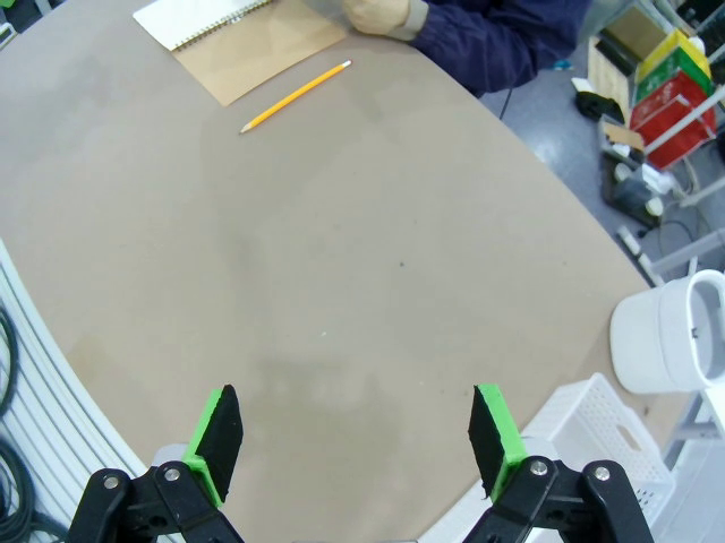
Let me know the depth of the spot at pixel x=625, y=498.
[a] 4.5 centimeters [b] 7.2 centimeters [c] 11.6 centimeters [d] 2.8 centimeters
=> [b]
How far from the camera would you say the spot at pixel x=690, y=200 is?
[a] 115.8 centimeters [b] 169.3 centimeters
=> [b]
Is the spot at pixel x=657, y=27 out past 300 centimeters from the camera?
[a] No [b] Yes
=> [a]
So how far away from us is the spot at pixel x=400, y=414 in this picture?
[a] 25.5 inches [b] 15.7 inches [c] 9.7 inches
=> [b]
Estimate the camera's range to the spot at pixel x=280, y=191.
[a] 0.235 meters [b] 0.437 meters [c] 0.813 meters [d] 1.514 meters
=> [b]
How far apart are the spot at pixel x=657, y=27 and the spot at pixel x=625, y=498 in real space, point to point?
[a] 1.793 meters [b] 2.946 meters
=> [b]
